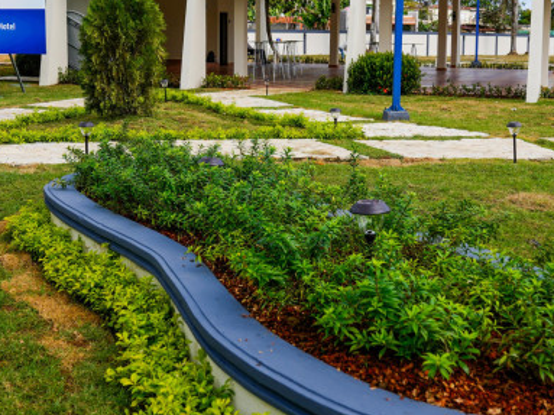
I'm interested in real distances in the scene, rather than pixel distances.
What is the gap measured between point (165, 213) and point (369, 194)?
48.5 inches

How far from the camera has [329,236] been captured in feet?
11.2

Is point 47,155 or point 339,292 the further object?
point 47,155

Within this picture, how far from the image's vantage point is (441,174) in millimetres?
7869

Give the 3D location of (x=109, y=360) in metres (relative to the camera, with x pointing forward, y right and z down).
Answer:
(3.93, -0.84, 0.77)

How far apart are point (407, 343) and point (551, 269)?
2.28 ft

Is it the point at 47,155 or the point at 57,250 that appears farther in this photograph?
the point at 47,155

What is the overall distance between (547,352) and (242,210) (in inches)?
66.1

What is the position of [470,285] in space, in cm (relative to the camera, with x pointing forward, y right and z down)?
(316, 81, 32)

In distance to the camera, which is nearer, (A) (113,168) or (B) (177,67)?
(A) (113,168)

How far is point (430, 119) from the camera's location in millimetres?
13009

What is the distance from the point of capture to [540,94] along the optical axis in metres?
16.6

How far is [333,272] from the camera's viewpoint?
10.7ft

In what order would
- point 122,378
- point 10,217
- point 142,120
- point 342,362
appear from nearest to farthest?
point 342,362 < point 122,378 < point 10,217 < point 142,120

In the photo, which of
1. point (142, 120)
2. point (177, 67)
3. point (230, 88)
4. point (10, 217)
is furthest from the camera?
point (177, 67)

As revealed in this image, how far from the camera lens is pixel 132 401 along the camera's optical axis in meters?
3.36

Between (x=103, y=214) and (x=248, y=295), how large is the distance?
6.18ft

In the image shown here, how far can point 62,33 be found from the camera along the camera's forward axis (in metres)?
20.3

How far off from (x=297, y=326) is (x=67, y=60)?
19034mm

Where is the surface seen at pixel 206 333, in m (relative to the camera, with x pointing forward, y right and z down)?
(3.26, -0.30, 0.53)

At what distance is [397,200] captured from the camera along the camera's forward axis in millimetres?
4079

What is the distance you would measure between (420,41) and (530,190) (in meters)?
46.7

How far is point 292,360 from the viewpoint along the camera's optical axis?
2.91m
